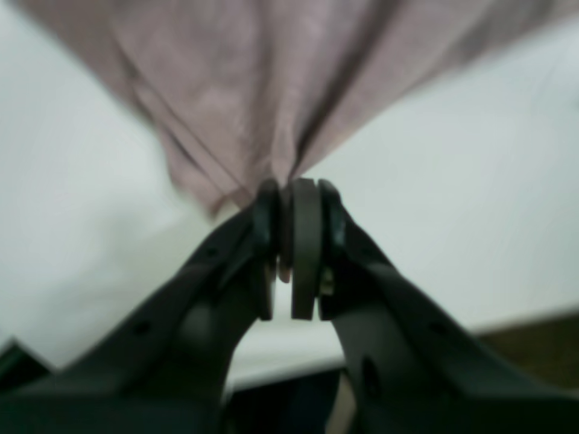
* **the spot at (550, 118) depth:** 4.3 in
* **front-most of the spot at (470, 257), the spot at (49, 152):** the spot at (470, 257)
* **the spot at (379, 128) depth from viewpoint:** 5.1 in
